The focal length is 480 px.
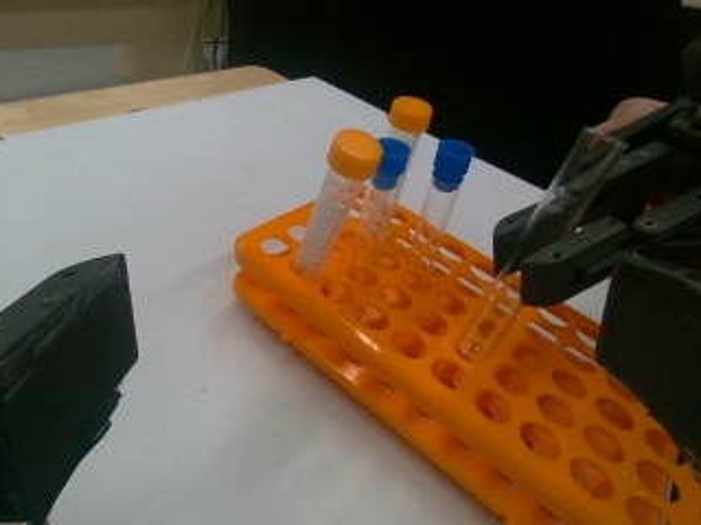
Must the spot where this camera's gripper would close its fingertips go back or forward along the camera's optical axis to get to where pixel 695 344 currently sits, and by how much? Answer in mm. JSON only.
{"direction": "back", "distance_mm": 34}

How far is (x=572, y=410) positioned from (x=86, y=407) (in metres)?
0.213

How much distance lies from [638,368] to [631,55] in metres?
1.050

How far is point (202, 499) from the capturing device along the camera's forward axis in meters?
0.194

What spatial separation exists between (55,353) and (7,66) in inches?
96.48

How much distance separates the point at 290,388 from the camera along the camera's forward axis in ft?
0.815

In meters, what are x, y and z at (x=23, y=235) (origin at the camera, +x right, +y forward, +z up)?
(-0.205, 0.280, 0.017)

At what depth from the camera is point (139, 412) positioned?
215mm

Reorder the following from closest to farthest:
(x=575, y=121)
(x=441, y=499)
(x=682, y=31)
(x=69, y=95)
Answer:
(x=441, y=499)
(x=69, y=95)
(x=682, y=31)
(x=575, y=121)

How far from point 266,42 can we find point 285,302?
1346 mm

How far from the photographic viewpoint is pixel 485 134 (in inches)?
45.91

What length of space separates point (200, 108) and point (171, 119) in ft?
0.139

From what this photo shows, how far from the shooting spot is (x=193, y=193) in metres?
0.362

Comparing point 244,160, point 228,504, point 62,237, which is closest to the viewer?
point 228,504

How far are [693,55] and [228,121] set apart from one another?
385 mm

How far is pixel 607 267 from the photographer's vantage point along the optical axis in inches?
7.10

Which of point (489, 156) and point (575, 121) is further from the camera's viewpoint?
point (489, 156)

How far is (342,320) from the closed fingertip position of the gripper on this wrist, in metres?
0.119

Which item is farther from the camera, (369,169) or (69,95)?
(69,95)

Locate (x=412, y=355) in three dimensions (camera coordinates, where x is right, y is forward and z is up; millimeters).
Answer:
(30, 235, -45)

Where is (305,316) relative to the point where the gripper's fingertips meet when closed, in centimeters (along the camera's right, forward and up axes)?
(-2.5, 12.6, -2.1)

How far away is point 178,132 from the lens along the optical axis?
0.431m

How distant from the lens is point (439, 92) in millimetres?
1213

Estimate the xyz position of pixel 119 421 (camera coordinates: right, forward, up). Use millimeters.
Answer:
(-106, 209, -73)

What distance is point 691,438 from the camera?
81 millimetres

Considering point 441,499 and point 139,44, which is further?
point 139,44

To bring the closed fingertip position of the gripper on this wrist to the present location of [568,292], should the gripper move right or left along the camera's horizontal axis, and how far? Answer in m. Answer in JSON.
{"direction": "right", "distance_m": 0.077}
